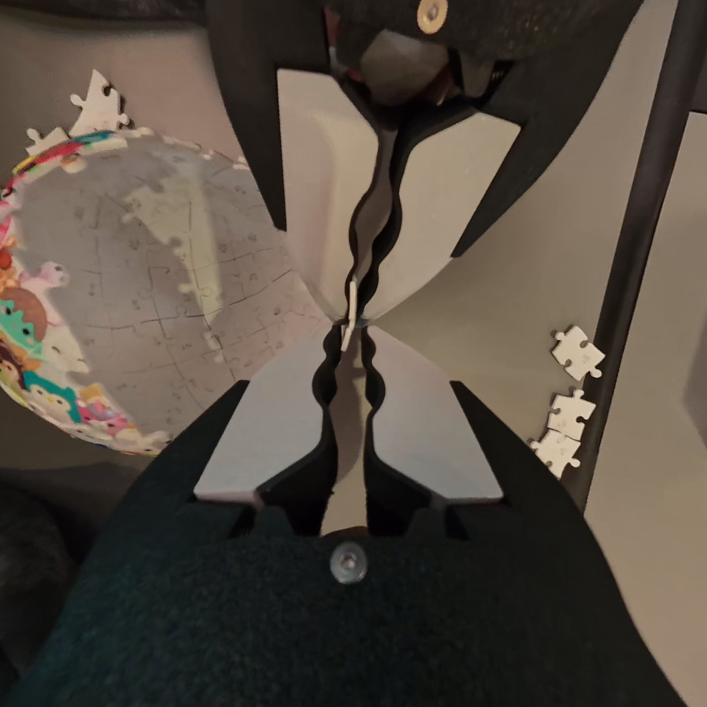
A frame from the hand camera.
<question>What's the depth to the surface at (x=198, y=653)? Give it in cm. Format: JSON</question>
<answer>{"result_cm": 4.0}</answer>
<question>Of the surface at (x=167, y=369) and the surface at (x=532, y=274), which has the smaller depth? Format: JSON</question>
<answer>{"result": "surface at (x=167, y=369)"}</answer>
<question>I need to know if the surface at (x=545, y=439) is closer than 40cm to the camera. Format: JSON</question>
<answer>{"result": true}</answer>
<question>From the surface at (x=586, y=243), how far is the surface at (x=198, y=653)? Give it in cm. Format: JSON</question>
<answer>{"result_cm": 26.5}</answer>
